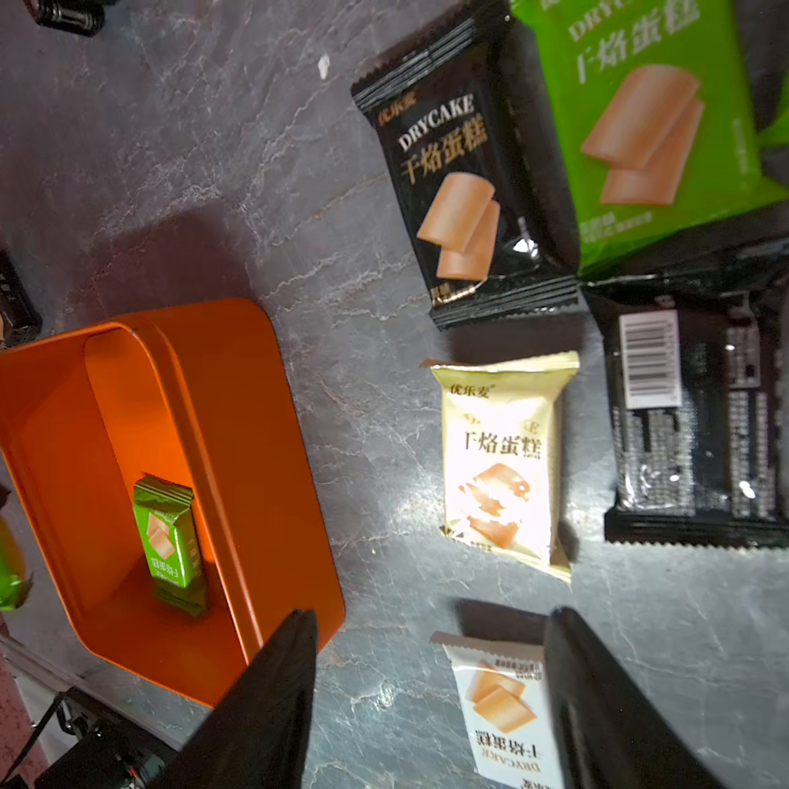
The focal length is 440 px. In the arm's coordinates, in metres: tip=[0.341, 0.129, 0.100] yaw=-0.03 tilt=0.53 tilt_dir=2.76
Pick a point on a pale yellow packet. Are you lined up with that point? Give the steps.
Pale yellow packet: pixel (501, 415)
Where the gripper would land: (531, 483)
Offset right in the picture ≈ -0.012 m
Offset up in the picture ≈ 0.023 m
Picture right, in the arm's axes = (cos(yaw), sin(yaw)) = (cos(-0.03), sin(-0.03)) = (1.000, -0.030)
Picture up, in the arm's axes = (-sin(yaw), cos(yaw)) = (0.030, 1.000)
Move = offset right × picture right + offset up × picture up = -0.012 × (1.000, -0.030) + 0.023 × (0.030, 1.000) = (-0.011, 0.023) m
Goal = tip + move = (0.341, 0.129) + (-0.011, 0.023) = (0.330, 0.152) m
Length of the move = √((-0.011)² + 0.023²) = 0.025 m
Lined up (within 0.02 m)? 0.025 ≥ 0.02, so no
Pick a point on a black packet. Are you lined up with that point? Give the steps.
Black packet: pixel (690, 321)
Where the gripper would land: (531, 483)
Offset right in the picture ≈ 0.041 m
Offset up in the picture ≈ 0.057 m
Picture right, in the arm's axes = (cos(yaw), sin(yaw)) = (cos(-0.03), sin(-0.03)) = (1.000, -0.030)
Picture up, in the arm's axes = (-sin(yaw), cos(yaw)) = (0.030, 1.000)
Move = offset right × picture right + offset up × picture up = 0.041 × (1.000, -0.030) + 0.057 × (0.030, 1.000) = (0.043, 0.056) m
Goal = tip + move = (0.341, 0.129) + (0.043, 0.056) = (0.384, 0.185) m
Length of the move = √(0.043² + 0.056²) = 0.071 m
Lined up (within 0.02 m)? 0.071 ≥ 0.02, so no
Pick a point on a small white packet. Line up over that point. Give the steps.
Small white packet: pixel (501, 672)
Where the gripper would land: (531, 483)
Offset right in the picture ≈ -0.007 m
Offset up in the picture ≈ -0.086 m
Picture right, in the arm's axes = (cos(yaw), sin(yaw)) = (cos(-0.03), sin(-0.03)) = (1.000, -0.030)
Picture up, in the arm's axes = (-sin(yaw), cos(yaw)) = (0.030, 1.000)
Move = offset right × picture right + offset up × picture up = -0.007 × (1.000, -0.030) + (-0.086) × (0.030, 1.000) = (-0.010, -0.086) m
Goal = tip + move = (0.341, 0.129) + (-0.010, -0.086) = (0.331, 0.043) m
Length of the move = √((-0.010)² + (-0.086)²) = 0.087 m
Lined up already (within 0.02 m)? 0.087 ≥ 0.02, so no
